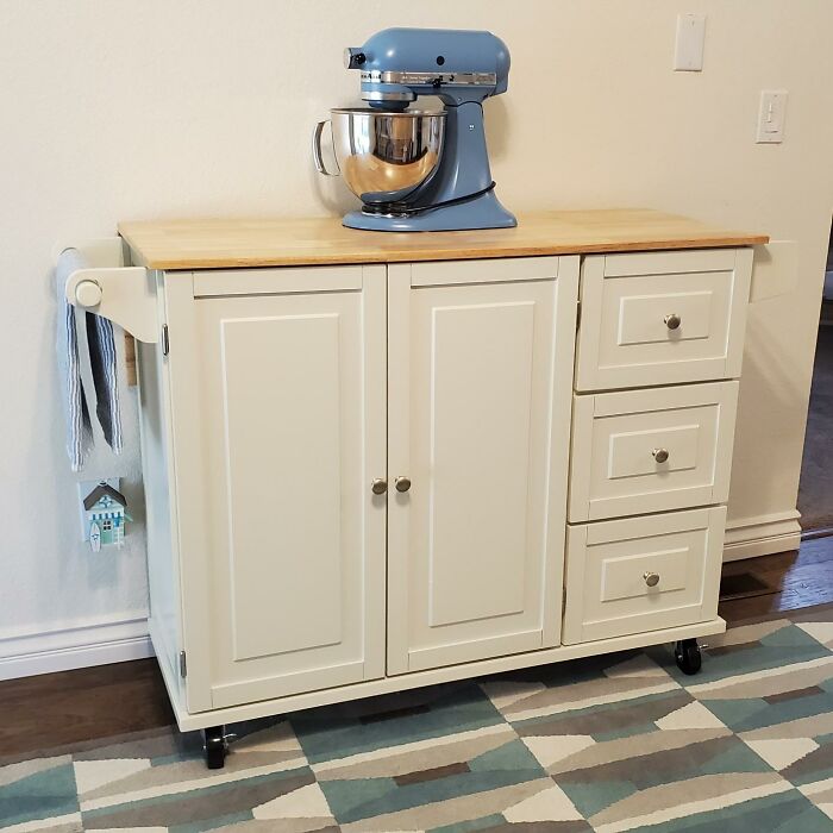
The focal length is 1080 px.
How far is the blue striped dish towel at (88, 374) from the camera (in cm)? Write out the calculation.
Endpoints: (64, 249), (87, 461)
Actual size ≈ 35.1 cm
Size in pixels = √((87 - 64)² + (461 - 249)²) = 213 px
Distance from the camera = focal length × actual size / size in pixels = 1080 × 35.1 / 213 = 178.0 cm
